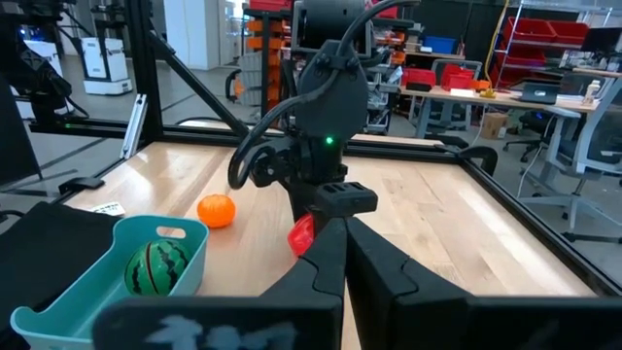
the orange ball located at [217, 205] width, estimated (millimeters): 51
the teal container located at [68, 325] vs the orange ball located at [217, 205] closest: teal container
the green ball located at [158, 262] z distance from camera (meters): 0.29
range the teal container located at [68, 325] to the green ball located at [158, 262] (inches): 3
